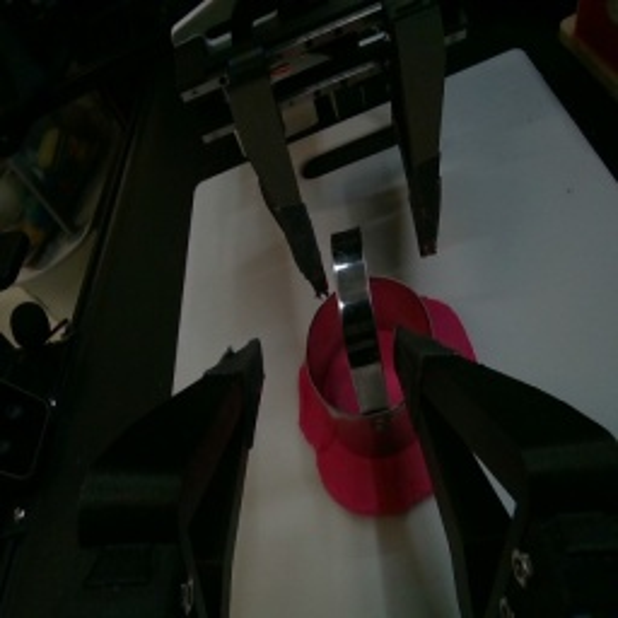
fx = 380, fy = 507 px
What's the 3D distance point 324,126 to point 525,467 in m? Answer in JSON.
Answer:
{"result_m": 0.292}
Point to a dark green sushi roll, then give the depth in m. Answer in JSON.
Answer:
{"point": null, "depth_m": null}
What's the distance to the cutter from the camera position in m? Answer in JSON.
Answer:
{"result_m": 0.135}
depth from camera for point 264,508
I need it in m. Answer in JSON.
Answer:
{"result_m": 0.191}
